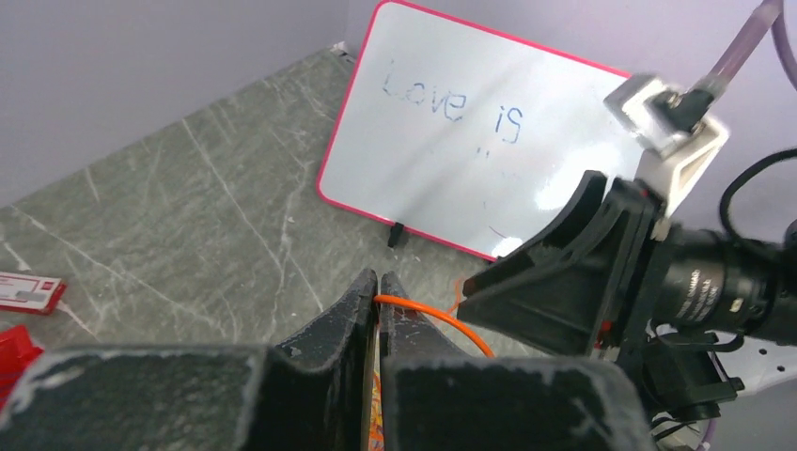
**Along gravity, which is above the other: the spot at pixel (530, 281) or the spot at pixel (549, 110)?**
The spot at pixel (530, 281)

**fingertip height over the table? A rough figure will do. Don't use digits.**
Thirty-six centimetres

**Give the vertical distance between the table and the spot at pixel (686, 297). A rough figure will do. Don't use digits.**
Thirty-three centimetres

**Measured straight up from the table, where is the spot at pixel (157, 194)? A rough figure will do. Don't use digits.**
Zero centimetres

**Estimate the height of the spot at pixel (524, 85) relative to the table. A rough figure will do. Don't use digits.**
Nineteen centimetres

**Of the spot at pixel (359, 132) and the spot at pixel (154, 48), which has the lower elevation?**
The spot at pixel (359, 132)

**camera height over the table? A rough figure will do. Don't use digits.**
Forty-nine centimetres

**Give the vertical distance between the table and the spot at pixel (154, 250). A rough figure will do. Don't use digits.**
Zero centimetres

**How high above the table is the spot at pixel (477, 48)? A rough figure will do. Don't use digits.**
Twenty centimetres

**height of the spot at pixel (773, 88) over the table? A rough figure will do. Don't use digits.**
Twenty-eight centimetres

